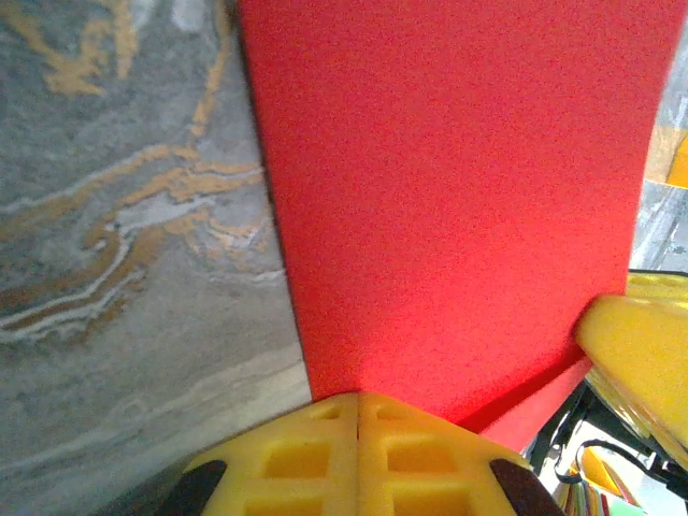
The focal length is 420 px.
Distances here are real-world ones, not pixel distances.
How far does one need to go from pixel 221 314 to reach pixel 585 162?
0.090m

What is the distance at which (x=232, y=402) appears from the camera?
0.228 ft

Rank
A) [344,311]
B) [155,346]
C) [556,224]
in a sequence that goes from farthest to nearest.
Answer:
[556,224], [344,311], [155,346]

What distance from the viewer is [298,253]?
6.6 cm

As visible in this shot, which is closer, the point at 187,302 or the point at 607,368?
the point at 187,302

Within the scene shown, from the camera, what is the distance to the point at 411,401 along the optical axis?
0.321 ft

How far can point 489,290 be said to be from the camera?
3.79 inches

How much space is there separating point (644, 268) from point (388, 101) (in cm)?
49.9

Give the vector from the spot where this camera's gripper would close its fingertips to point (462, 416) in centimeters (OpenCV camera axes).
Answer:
(2.9, 0.7, 1.8)

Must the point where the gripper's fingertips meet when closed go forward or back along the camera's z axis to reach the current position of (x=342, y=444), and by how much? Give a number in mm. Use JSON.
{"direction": "back", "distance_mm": 25}

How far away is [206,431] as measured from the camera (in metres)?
0.068

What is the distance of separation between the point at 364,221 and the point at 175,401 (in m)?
0.040

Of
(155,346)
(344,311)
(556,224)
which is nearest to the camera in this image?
(155,346)

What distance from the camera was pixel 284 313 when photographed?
7.1 cm

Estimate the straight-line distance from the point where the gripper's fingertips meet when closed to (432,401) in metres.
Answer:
0.021

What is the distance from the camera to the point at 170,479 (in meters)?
0.066

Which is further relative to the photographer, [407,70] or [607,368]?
[607,368]

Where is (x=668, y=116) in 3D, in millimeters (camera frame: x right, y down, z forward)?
(188, -84, 245)

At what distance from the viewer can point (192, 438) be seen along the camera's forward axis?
0.216 ft

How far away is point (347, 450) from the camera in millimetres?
66

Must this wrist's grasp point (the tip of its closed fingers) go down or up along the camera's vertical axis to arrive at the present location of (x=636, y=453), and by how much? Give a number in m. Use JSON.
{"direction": "down", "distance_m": 0.133}

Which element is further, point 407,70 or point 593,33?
point 593,33

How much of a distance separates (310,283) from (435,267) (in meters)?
0.028

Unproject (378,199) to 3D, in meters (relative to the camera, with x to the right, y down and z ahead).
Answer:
(0.005, -0.010, 0.069)

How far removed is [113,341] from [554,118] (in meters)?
0.090

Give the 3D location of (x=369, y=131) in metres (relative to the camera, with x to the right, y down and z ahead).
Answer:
(0.003, -0.019, 0.063)
